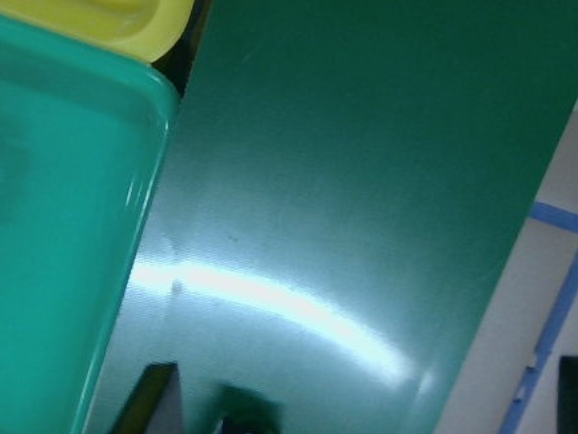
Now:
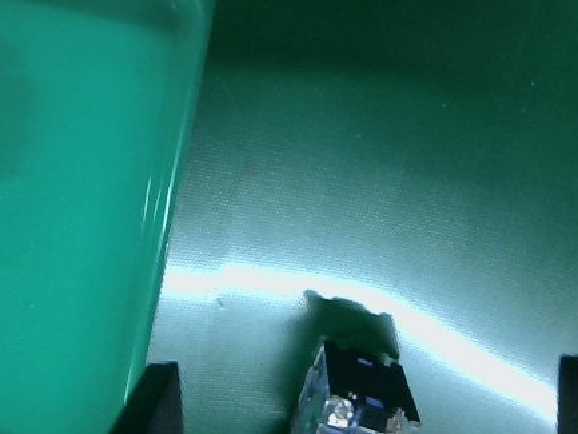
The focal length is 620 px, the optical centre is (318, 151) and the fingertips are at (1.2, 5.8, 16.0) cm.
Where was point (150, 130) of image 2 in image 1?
[119, 199]
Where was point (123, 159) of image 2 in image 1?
[96, 219]
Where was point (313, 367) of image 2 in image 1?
out of view
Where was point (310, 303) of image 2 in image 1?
[214, 390]
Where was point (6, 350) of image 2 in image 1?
out of view
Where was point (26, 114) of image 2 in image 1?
[22, 176]
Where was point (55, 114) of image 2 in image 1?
[45, 178]
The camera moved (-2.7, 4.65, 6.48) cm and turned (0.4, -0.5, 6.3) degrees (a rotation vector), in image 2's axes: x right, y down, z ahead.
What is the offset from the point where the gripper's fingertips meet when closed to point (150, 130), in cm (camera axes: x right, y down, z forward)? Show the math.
Match in image 1: (119, 199)
Lens distortion: small
Corrected for the turn = (119, 199) rotated by (-0.4, 0.5, -6.3) degrees = (131, 224)
Shift in y = 224 - 130 = 94 px
Pixels from centre = 224 - 151 = 73 px
Depth = (focal length · move down - pixels from centre · move ahead) / shift = (620 · 4.65 - 73 · 6.48) / 94 = (2883 - 473.04) / 94 = 2409.96 / 94 = 25.6 cm
Right of the camera = (x - centre x) · depth / focal length = (150 - 318) · 25.6 / 620 = -6.9 cm
Down from the camera = (y - centre y) · depth / focal length = (130 - 151) · 25.6 / 620 = -0.9 cm
From the fingertips = (right, down, depth) - fingertips = (-6.9, -0.9, 25.6) - (1.2, 5.8, 16.0) = (-8.1, -6.7, 9.6) cm
Is that point where the fingertips would close? no
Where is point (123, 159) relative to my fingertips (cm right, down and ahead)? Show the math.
Match in image 1: (96, 219)
Lens distortion: small
Corrected for the turn = (96, 219) rotated by (-0.4, 0.5, -6.3) degrees = (111, 247)
Shift in y = 247 - 159 = 88 px
Pixels from centre = 247 - 151 = 96 px
Depth = (focal length · move down - pixels from centre · move ahead) / shift = (620 · 4.65 - 96 · 6.48) / 88 = (2883 - 622.08) / 88 = 2260.92 / 88 = 25.7 cm
Right of the camera = (x - centre x) · depth / focal length = (123 - 318) · 25.7 / 620 = -8.1 cm
Down from the camera = (y - centre y) · depth / focal length = (159 - 151) · 25.7 / 620 = 0.3 cm
From the fingertips = (right, down, depth) - fingertips = (-8.1, 0.3, 25.7) - (1.2, 5.8, 16.0) = (-9.3, -5.5, 9.7) cm
Is that point where the fingertips would close? no
